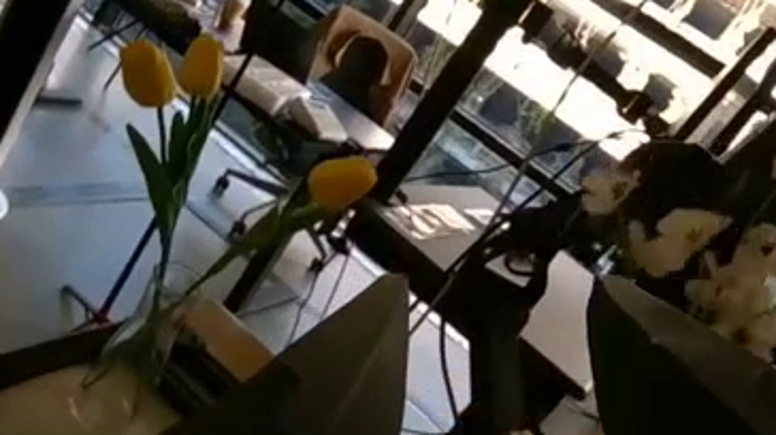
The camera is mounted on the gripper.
- L/R offset to the green leaf near (156, 178) from the tips? Answer in inches.
- 8.3 inches to the left
- Please tell me the depth of the green leaf near (156, 178) as seen from the camera. Answer in inches.
- 19.5 inches
